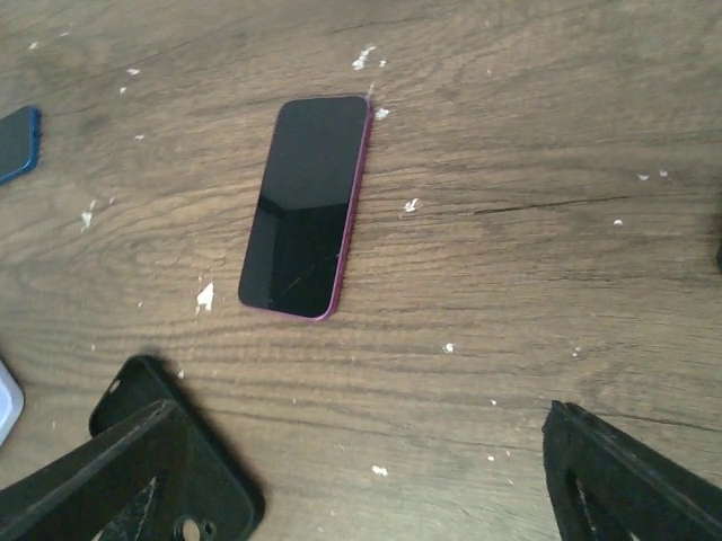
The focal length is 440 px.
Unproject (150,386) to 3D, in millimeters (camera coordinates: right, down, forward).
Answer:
(-150, 83, 315)

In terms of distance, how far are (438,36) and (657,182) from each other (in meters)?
0.15

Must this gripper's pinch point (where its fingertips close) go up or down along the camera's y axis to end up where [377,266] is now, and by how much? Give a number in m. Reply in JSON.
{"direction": "up", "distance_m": 0.037}

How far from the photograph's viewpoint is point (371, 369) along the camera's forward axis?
255mm

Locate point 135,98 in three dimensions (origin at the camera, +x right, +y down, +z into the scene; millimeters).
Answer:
(-198, -153, 387)

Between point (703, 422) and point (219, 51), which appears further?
point (219, 51)

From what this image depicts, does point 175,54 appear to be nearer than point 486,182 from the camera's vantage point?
No

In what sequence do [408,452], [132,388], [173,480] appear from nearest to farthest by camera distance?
[173,480] < [408,452] < [132,388]

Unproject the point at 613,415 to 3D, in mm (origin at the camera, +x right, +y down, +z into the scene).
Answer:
(118, 67, 202)

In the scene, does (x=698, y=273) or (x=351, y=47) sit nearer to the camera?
(x=698, y=273)

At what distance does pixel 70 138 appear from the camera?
419 millimetres

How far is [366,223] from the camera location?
0.27 m

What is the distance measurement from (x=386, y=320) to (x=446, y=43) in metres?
0.17

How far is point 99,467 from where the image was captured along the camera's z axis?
0.217 ft

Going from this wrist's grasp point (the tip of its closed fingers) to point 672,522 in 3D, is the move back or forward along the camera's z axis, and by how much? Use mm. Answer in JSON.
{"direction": "back", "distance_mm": 37}

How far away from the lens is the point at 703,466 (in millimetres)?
186

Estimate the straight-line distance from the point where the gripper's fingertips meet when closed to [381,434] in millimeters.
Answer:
161

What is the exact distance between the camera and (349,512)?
246 millimetres

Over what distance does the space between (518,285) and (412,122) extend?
11.9 cm

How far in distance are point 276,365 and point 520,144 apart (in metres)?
0.20

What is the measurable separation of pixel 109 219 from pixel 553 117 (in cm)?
34.8

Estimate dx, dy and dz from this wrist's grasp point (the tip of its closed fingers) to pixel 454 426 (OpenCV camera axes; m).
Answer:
(0.048, 0.048, 0.135)

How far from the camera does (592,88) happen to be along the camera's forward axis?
230 mm

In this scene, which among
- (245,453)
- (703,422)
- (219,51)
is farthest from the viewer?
(219,51)

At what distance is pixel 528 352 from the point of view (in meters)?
0.22

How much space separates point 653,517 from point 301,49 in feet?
1.09

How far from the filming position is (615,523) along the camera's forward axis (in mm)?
75
